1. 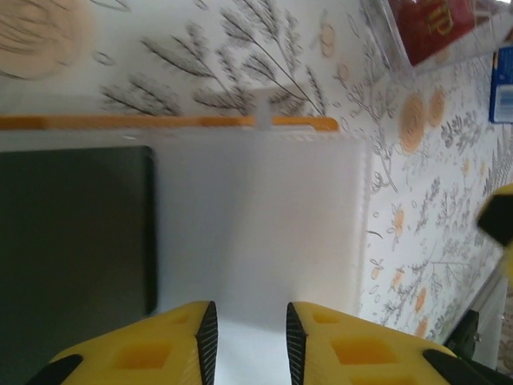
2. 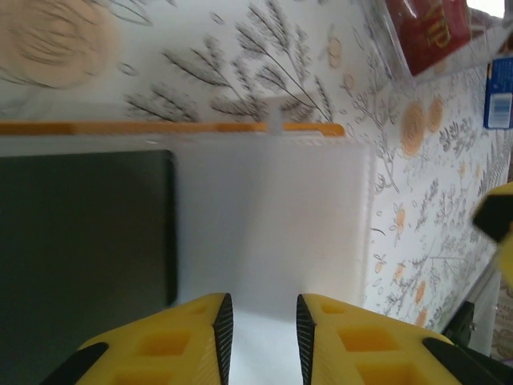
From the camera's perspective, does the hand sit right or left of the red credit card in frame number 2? Left.
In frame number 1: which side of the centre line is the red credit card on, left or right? Right.
